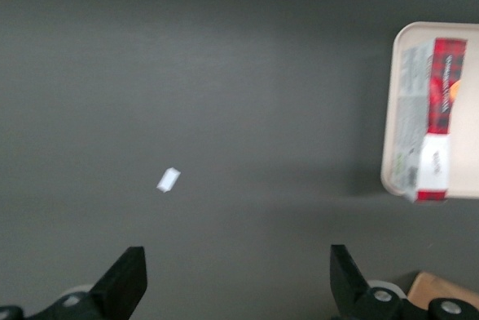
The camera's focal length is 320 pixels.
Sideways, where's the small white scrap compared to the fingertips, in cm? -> 13.1cm to the left
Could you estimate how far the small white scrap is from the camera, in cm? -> 50.4cm
